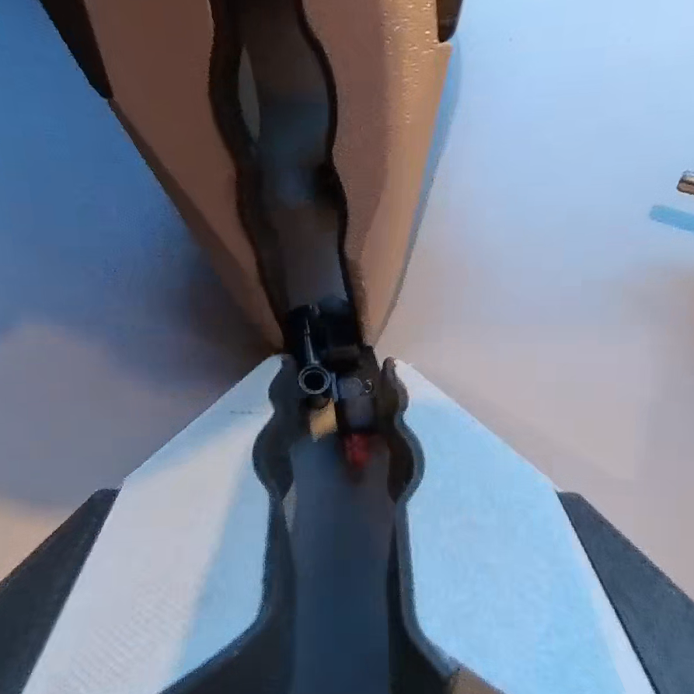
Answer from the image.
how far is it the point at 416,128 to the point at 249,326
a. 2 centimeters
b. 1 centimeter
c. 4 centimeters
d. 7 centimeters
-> d
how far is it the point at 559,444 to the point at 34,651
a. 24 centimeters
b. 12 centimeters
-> b
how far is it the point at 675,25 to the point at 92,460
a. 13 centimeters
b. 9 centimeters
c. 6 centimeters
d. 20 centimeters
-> d
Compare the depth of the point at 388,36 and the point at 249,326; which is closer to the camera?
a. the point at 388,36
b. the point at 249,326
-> a
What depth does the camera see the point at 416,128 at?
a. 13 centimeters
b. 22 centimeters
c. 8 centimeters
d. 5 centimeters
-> a
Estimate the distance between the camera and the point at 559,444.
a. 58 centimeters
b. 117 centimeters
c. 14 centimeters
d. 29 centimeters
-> c
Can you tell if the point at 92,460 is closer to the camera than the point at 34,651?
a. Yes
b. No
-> b
